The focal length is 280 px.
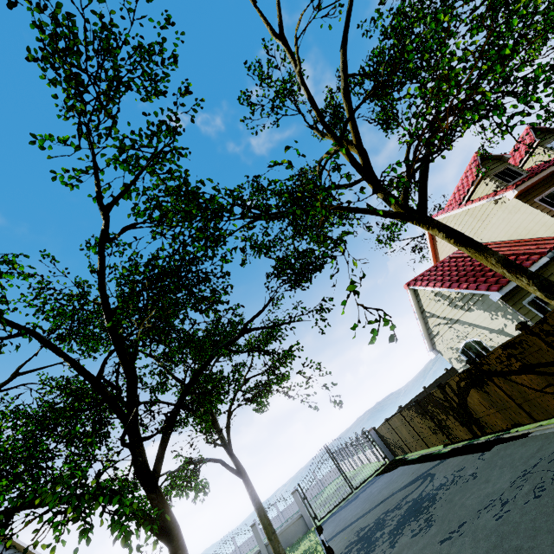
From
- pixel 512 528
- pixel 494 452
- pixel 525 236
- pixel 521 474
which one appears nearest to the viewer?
pixel 512 528

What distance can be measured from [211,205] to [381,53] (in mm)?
9969

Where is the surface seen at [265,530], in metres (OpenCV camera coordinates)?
(-0.65, 14.03, 15.34)

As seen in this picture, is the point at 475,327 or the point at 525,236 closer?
the point at 475,327

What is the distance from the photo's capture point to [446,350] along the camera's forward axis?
51.3ft

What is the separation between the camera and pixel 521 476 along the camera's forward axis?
659 cm

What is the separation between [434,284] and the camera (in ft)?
45.7

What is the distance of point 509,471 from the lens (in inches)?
284

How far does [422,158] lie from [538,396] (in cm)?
838

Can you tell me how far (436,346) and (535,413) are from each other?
7.78 m

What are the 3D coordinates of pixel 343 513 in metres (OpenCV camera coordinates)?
(3.99, 14.26, 16.69)

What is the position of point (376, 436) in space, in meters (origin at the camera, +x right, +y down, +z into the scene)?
(7.81, 12.47, 21.62)

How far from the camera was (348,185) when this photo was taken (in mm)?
12805

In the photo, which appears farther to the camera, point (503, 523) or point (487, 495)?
point (487, 495)

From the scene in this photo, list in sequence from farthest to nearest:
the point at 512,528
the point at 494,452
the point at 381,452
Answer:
the point at 381,452
the point at 494,452
the point at 512,528

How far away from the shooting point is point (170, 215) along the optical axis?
5.29 m

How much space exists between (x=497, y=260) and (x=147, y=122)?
10.6 metres

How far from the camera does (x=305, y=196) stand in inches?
237

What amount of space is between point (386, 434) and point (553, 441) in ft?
49.7

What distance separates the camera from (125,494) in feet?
10.7

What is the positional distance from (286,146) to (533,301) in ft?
40.2

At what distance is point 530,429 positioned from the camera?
843 cm

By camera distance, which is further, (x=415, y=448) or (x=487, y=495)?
(x=415, y=448)
